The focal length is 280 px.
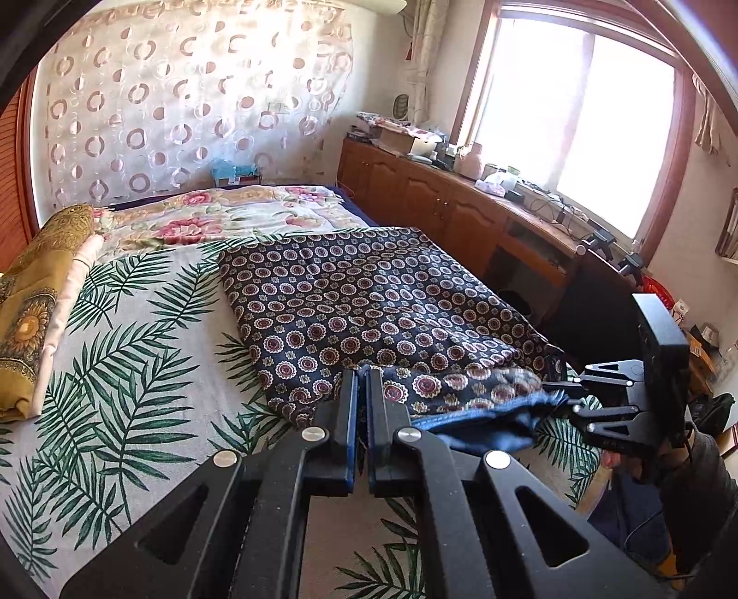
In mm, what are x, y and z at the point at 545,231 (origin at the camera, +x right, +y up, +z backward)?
(811, 351, -1035)

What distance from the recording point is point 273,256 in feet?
0.960

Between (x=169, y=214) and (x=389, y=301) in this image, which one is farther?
(x=169, y=214)

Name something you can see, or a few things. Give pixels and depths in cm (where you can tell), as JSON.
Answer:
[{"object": "wooden cabinet", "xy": [438, 202], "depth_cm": 144.6}, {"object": "dark navy garment", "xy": [364, 303], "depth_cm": 26.7}, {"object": "floral blanket", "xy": [230, 216], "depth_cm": 100.6}, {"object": "folded gold patterned quilt", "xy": [32, 303]}]

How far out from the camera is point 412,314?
10.60 inches

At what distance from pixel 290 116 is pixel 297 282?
1.907m

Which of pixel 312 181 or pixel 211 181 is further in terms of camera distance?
pixel 312 181

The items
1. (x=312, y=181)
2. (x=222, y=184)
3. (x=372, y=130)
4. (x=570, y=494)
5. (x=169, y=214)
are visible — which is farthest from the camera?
(x=312, y=181)

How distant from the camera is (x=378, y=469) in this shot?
0.068 m

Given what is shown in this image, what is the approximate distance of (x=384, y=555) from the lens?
12.4cm

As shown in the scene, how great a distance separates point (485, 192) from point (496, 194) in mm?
67

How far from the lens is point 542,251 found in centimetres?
108.1

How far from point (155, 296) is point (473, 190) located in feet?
4.624

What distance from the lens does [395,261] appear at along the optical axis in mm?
338

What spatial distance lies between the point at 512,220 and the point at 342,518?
1.341 m

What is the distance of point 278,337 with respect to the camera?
0.718ft

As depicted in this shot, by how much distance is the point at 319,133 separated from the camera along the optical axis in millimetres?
1781

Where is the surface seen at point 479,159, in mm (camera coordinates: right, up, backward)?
(695, 890, -1410)
